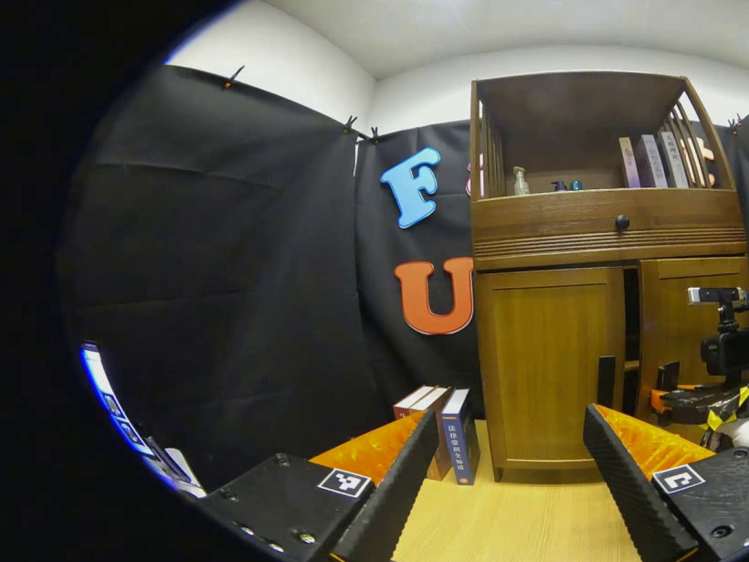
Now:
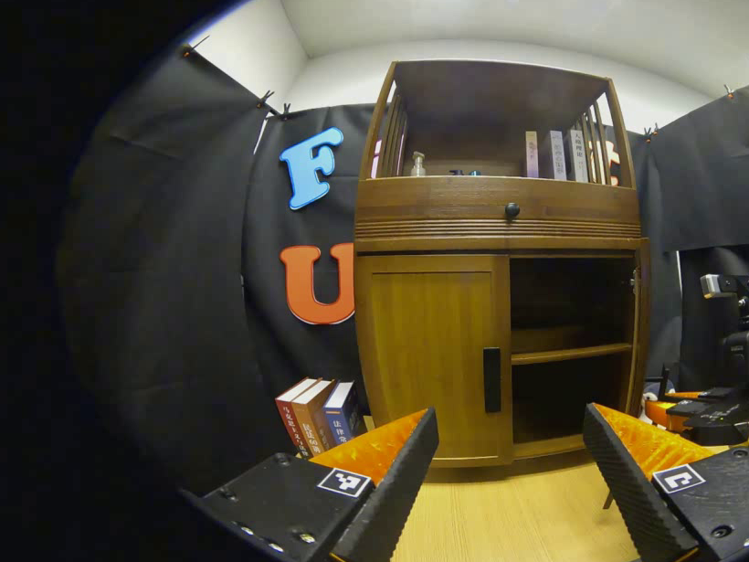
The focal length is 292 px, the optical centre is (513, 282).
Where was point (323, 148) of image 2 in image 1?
[422, 168]
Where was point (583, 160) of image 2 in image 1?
[679, 162]
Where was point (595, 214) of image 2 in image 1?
[699, 220]
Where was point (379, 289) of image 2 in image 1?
[500, 304]
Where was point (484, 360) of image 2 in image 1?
[599, 368]
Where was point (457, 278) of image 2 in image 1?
[574, 290]
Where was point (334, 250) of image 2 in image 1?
[447, 265]
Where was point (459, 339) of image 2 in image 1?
[578, 348]
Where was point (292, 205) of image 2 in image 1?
[401, 224]
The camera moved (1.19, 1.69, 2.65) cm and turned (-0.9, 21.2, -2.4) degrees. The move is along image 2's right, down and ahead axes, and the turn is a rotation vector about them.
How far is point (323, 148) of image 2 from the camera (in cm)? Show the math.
In image 1: (422, 168)
Lens distortion: too large to triangulate
Depth: about 78.7 cm
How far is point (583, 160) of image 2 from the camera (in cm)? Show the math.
In image 1: (679, 162)
Lens distortion: too large to triangulate
Depth: about 72.6 cm
